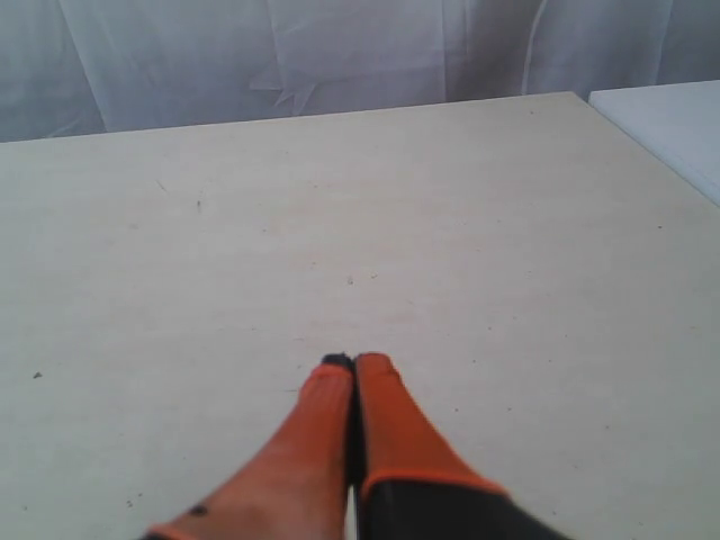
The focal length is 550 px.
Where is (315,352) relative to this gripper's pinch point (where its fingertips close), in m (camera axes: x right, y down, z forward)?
(-0.027, 0.036, 0.237)

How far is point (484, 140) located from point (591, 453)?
0.381 meters

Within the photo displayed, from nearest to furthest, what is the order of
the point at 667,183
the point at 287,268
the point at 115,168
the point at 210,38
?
the point at 287,268 < the point at 667,183 < the point at 115,168 < the point at 210,38

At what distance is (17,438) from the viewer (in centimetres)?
31.5

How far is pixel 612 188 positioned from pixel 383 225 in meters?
0.211

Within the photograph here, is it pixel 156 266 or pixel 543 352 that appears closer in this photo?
pixel 543 352

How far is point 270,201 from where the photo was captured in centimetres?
51.5

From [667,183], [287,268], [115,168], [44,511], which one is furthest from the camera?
[115,168]

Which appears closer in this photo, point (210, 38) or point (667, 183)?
point (667, 183)

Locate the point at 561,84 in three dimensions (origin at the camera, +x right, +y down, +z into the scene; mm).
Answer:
(283, -227, 778)

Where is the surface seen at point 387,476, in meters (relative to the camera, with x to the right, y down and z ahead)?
(0.004, 0.030, 0.073)

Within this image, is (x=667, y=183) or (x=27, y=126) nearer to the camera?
(x=667, y=183)

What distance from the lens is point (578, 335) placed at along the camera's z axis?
14.06 inches

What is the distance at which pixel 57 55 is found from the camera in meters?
0.706

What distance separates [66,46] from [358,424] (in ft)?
2.487

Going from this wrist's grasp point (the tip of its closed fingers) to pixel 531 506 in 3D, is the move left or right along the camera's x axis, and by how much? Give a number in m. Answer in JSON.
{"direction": "right", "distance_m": 0.083}

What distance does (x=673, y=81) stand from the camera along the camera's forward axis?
2.568ft

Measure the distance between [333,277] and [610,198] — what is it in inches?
10.14

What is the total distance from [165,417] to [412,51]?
22.73 inches

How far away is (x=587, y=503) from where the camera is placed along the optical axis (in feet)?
0.878

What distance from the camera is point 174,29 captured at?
697mm

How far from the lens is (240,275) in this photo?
428 millimetres

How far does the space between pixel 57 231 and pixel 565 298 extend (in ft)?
1.394

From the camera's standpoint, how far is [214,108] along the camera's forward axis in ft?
2.493

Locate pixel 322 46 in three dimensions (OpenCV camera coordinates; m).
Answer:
(-0.047, -0.261, 0.724)

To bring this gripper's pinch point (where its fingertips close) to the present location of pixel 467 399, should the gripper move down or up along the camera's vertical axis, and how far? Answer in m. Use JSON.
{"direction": "down", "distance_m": 0.056}

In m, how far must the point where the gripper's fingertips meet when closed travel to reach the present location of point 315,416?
0.032
